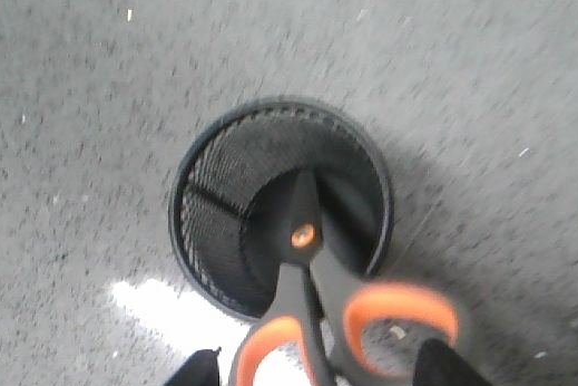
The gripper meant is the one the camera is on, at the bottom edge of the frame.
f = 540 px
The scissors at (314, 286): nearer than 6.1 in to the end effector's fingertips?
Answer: yep
